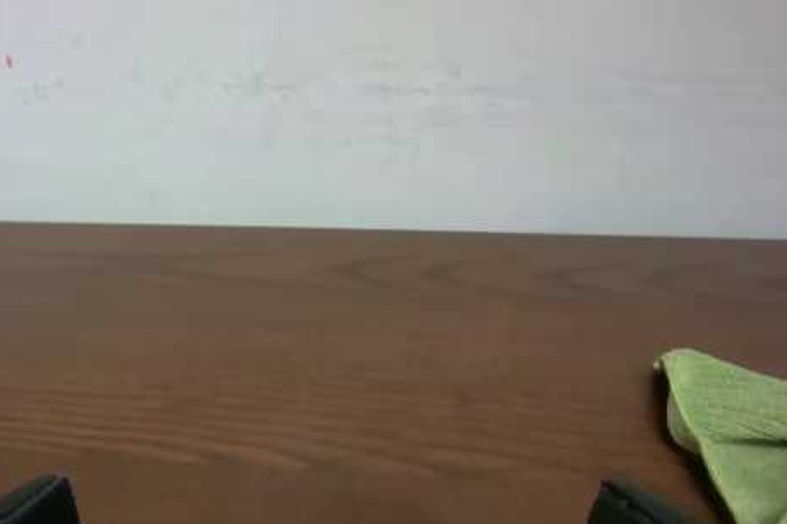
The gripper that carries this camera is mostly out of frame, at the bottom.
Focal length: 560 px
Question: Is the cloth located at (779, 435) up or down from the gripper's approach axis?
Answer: down

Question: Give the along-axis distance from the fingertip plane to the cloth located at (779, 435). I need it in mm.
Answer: 198

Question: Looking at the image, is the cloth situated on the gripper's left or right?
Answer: right

